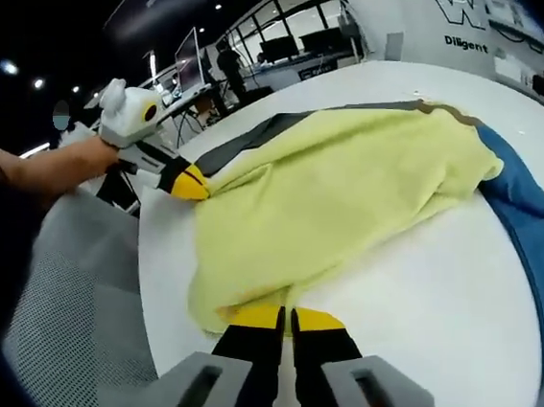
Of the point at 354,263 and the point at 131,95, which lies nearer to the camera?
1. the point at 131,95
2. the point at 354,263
2
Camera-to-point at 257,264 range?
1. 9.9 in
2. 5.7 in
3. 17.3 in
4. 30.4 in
2
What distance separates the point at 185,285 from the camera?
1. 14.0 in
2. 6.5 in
2
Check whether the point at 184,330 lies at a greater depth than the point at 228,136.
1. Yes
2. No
2
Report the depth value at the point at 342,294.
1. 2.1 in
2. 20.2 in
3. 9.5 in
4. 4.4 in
4
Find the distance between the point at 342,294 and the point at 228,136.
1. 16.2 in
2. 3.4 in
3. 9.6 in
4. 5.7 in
1
